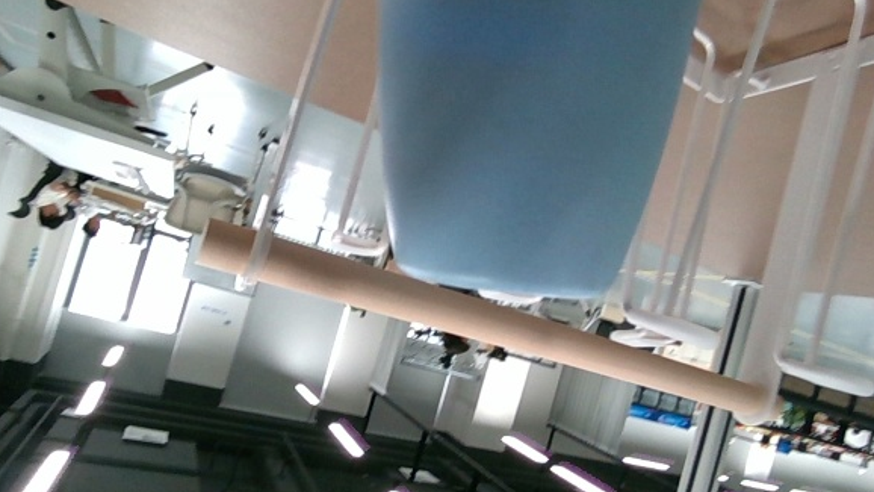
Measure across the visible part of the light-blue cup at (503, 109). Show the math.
Physical size ≈ 8.7 cm
Endpoints: (381, 109), (673, 109)
Size in pixels = 673 - 381 = 292 px
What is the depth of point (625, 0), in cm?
15.7
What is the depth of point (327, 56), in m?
0.454
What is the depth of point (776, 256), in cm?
27.1
